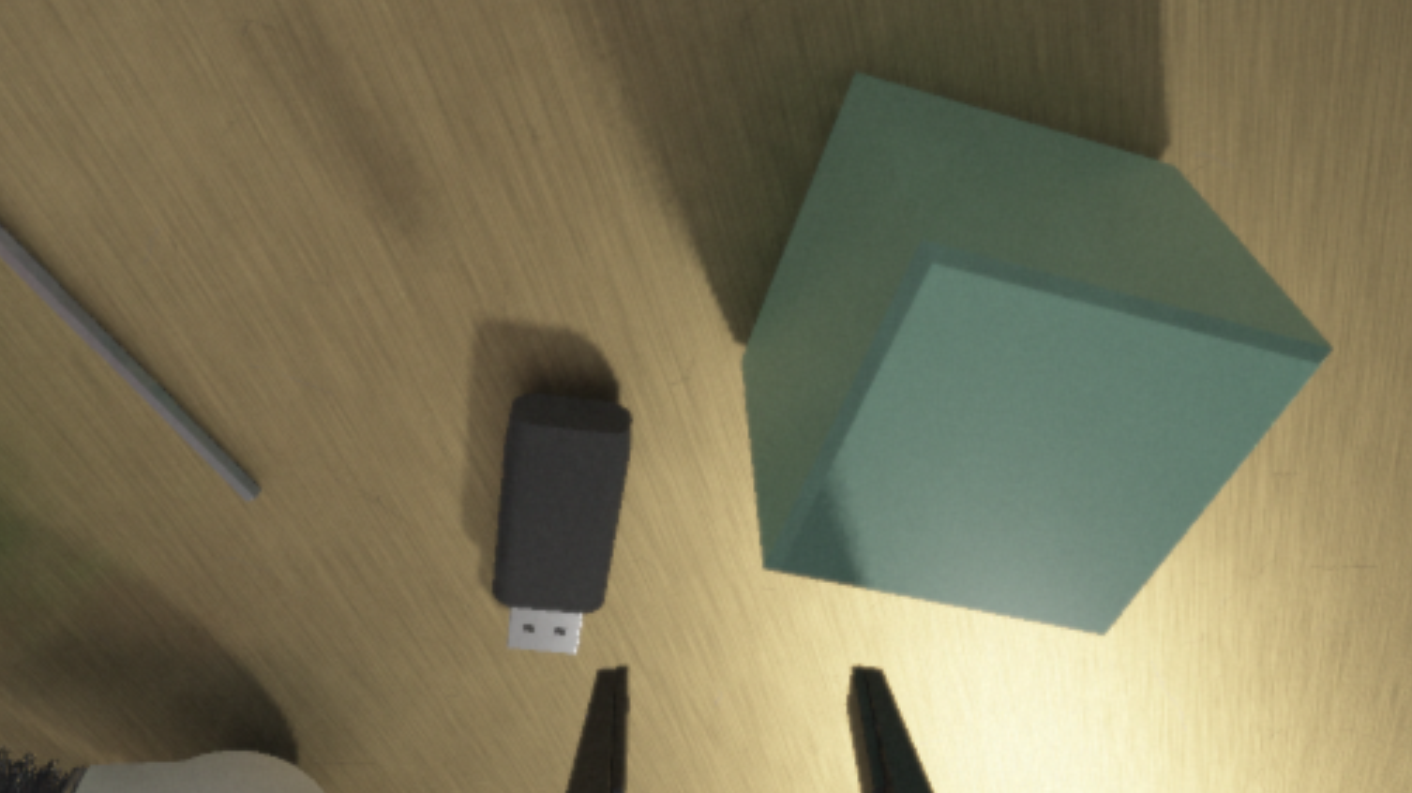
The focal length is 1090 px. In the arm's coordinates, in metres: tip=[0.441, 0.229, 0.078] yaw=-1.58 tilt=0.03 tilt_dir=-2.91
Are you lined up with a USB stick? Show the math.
USB stick: at (558, 516)
Where the gripper would land: (727, 524)
Gap right in the image ≈ -0.026 m
Gap up in the image ≈ 0.010 m
Image right, in the arm's axes = (cos(yaw), sin(yaw)) = (cos(-1.58), sin(-1.58)) = (-0.009, -1.000)
Image up, in the arm's axes = (-sin(yaw), cos(yaw)) = (1.000, -0.009)
Move = gap right × image right + gap up × image up = -0.026 × (-0.009, -1.000) + 0.010 × (1.000, -0.009) = (0.010, 0.026) m
New position = tip + move = (0.441, 0.229) + (0.010, 0.026) = (0.451, 0.255) m
Length of the move = √(0.010² + 0.026²) = 0.028 m
Lined up (within 0.02 m)? 0.028 ≥ 0.02, so no
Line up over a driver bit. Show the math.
Driver bit: at (37, 279)
Where the gripper would land: (727, 524)
Gap right in the image ≈ -0.092 m
Gap up in the image ≈ 0.048 m
Image right, in the arm's axes = (cos(yaw), sin(yaw)) = (cos(-1.58), sin(-1.58)) = (-0.009, -1.000)
Image up, in the arm's axes = (-sin(yaw), cos(yaw)) = (1.000, -0.009)
Move = gap right × image right + gap up × image up = -0.092 × (-0.009, -1.000) + 0.048 × (1.000, -0.009) = (0.049, 0.092) m
New position = tip + move = (0.441, 0.229) + (0.049, 0.092) = (0.490, 0.321) m
Length of the move = √(0.049² + 0.092²) = 0.104 m
Already lined up (within 0.02 m)? 0.104 ≥ 0.02, so no
